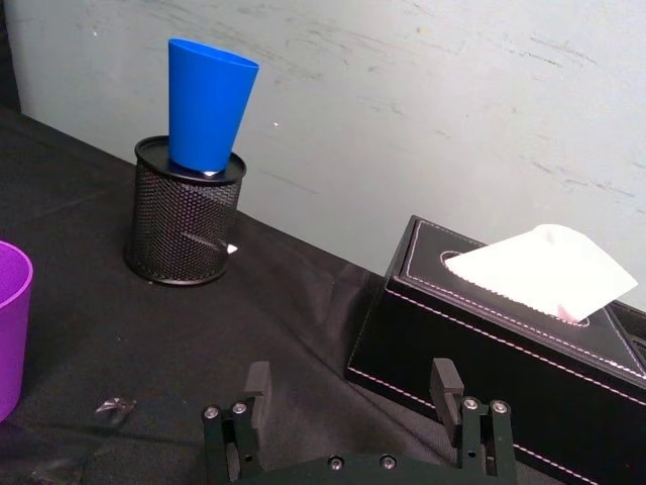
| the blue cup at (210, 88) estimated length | 9 cm |
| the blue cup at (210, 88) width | 5 cm |
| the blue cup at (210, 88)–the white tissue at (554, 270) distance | 27 cm |
